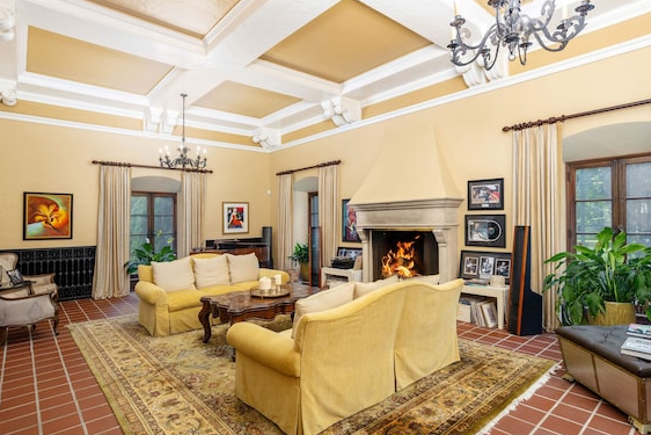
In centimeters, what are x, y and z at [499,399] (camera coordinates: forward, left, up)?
(282, -136, -141)

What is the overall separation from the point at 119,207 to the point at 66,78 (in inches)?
89.4

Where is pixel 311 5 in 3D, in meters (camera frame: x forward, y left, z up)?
(3.70, 0.14, 2.06)

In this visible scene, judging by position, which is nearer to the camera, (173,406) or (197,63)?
(173,406)

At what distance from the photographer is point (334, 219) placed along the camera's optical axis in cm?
732

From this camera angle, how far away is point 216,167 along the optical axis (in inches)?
334

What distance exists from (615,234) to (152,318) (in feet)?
18.9

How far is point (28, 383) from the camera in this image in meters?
3.29

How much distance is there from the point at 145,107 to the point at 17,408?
564 centimetres

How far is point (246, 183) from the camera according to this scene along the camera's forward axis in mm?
8932

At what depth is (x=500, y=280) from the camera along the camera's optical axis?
15.6 ft

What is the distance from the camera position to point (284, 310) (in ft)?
13.5

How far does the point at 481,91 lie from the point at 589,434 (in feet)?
14.0

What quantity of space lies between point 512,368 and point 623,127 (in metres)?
2.89

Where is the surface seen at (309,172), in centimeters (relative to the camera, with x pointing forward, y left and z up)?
(798, 32, 96)

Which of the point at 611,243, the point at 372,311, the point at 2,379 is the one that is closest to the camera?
the point at 372,311

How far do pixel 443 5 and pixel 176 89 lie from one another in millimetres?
4267

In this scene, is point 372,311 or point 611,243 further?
point 611,243

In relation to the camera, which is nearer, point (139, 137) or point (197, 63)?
point (197, 63)

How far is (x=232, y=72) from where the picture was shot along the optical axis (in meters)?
5.27

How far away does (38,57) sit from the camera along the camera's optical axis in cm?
541

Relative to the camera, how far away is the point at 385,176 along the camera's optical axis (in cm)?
603

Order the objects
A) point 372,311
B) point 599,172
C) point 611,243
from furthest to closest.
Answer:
1. point 599,172
2. point 611,243
3. point 372,311
